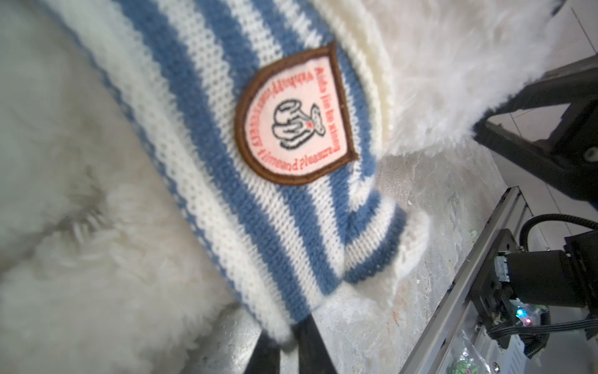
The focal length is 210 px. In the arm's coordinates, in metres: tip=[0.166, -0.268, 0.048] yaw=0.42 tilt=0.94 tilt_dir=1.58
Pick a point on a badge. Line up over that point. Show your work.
Badge: pixel (291, 119)
Going straight down, the gripper lands at: (250, 310)
Gap right in the picture ≈ -0.026 m (measured parallel to the ground, though from here the point appears right of the landing spot)
Gap up in the picture ≈ 0.058 m
Picture right, in the arm's axes = (cos(yaw), sin(yaw)) = (cos(0.42), sin(0.42)) = (0.913, 0.408)
Picture up, in the arm's axes = (-sin(yaw), cos(yaw)) = (-0.408, 0.913)
Move = gap right · picture right + gap up · picture up = -0.026 · (0.913, 0.408) + 0.058 · (-0.408, 0.913) = (-0.047, 0.042) m
Target = tip + move = (0.166, -0.268) + (-0.047, 0.042) = (0.119, -0.226) m
Length of the move = √((-0.047)² + 0.042²) = 0.063 m
Lined up to begin with (within 0.02 m)? 0.063 ≥ 0.02, so no
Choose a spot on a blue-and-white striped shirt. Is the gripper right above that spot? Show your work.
Blue-and-white striped shirt: pixel (226, 162)
Going straight down, the gripper lands at: (250, 310)
Gap right in the picture ≈ -0.041 m
Gap up in the picture ≈ 0.045 m
Picture right, in the arm's axes = (cos(yaw), sin(yaw)) = (cos(0.42), sin(0.42)) = (0.913, 0.408)
Picture up, in the arm's axes = (-sin(yaw), cos(yaw)) = (-0.408, 0.913)
Move = gap right · picture right + gap up · picture up = -0.041 · (0.913, 0.408) + 0.045 · (-0.408, 0.913) = (-0.056, 0.024) m
Target = tip + move = (0.166, -0.268) + (-0.056, 0.024) = (0.110, -0.244) m
Length of the move = √((-0.056)² + 0.024²) = 0.061 m
Lined up (within 0.02 m)? 0.061 ≥ 0.02, so no
